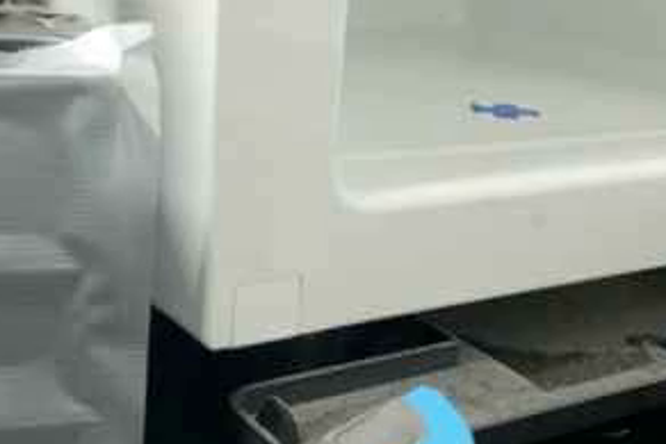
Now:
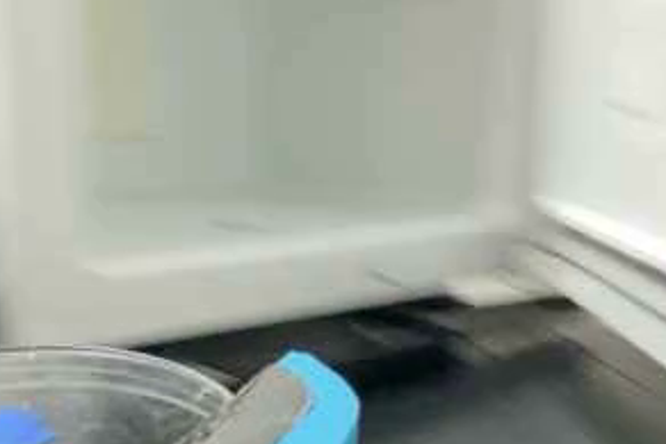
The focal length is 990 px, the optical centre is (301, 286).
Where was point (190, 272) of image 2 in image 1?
[484, 206]
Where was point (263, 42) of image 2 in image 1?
out of view
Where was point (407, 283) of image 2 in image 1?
out of view
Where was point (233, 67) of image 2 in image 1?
out of view
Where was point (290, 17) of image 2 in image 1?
out of view
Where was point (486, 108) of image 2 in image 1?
out of view
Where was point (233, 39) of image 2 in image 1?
out of view
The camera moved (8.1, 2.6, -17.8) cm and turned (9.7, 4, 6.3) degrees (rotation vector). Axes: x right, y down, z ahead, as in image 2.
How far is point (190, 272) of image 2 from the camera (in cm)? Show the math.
Same point in image 1: (484, 206)
Lens distortion: small
Without the rotation = (484, 206) rotated by (-9.7, -4, -6.3) degrees = (413, 358)
Shift in x = 413 - 190 = 223 px
Pixels from centre = 413 - 301 = 112 px
Depth = (focal length · move right - pixels from centre · move ahead) / shift = (990 · 8.1 - 112 · (-17.8)) / 223 = (8019 - (-1993.6)) / 223 = 10012.6 / 223 = 44.9 cm
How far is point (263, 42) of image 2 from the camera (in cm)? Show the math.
Same point in image 1: out of view, so can't triangulate
Estimated depth ≈ 73.9 cm
